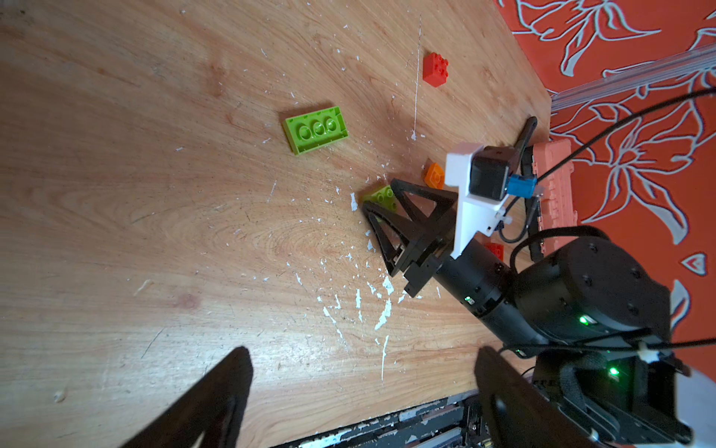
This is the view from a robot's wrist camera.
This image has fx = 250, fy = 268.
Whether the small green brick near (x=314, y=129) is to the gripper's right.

no

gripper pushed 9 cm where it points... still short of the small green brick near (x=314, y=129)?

yes

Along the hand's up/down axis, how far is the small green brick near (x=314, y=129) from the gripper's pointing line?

4.8 cm up

